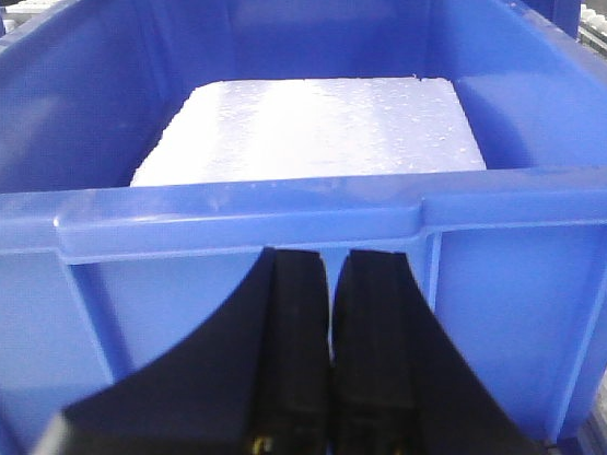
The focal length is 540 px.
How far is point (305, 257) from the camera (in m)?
0.112
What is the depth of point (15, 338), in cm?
22.2
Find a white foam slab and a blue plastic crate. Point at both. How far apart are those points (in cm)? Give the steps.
White foam slab: at (237, 131), depth ≈ 43.1 cm
Blue plastic crate: at (529, 249), depth ≈ 21.1 cm
Gap in the image plane ≈ 15.8 cm
Depth gap = 43.1 - 21.1 = 22.0 cm
Straight-line distance = sqrt(gap in the image plane^2 + depth gap^2) = sqrt(15.8^2 + 22.0^2) = 27.1 cm
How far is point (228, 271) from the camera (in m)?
0.205
